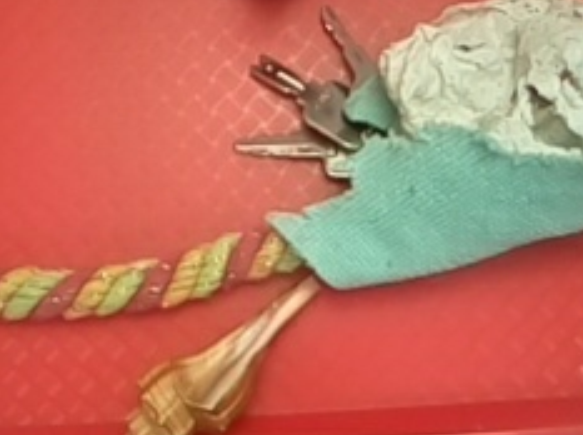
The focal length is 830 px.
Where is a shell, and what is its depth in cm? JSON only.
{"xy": [208, 386], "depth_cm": 27.9}
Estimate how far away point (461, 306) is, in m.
0.30
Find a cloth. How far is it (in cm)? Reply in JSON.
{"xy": [451, 211], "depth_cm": 28.5}
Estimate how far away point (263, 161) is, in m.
0.30
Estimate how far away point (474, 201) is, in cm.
28.3
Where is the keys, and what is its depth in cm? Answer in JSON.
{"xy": [309, 111], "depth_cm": 30.0}
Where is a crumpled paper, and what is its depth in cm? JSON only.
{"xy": [564, 88], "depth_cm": 28.8}
